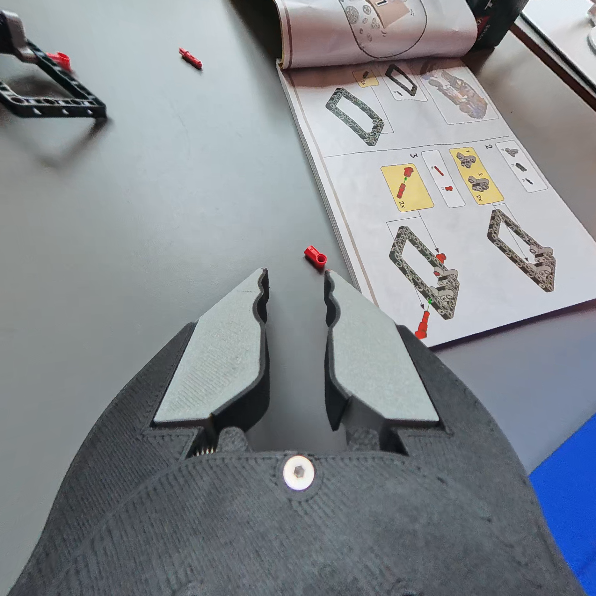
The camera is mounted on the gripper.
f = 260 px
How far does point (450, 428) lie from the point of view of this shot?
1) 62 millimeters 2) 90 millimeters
1
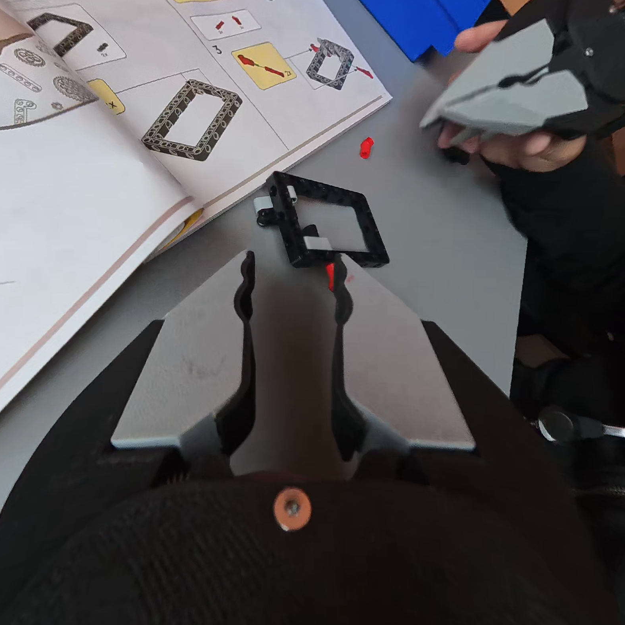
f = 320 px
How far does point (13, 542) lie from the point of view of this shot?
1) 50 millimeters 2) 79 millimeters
1
